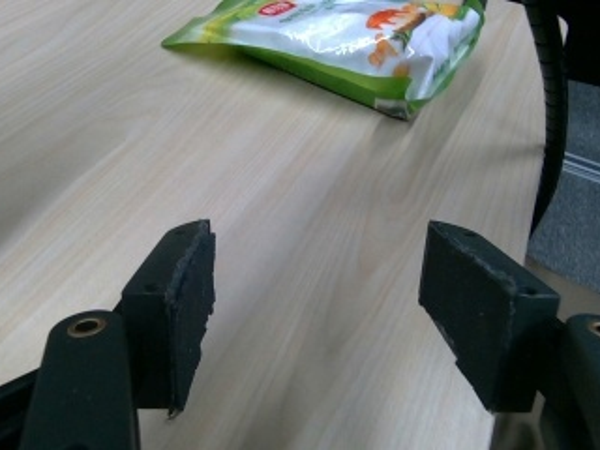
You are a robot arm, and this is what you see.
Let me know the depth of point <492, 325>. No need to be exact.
0.08 m
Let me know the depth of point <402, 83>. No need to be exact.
0.25 m
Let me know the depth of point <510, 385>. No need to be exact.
0.08 m
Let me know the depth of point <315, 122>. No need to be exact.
0.26 m
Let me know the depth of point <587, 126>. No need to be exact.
1.33 m
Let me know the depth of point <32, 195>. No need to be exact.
0.21 m
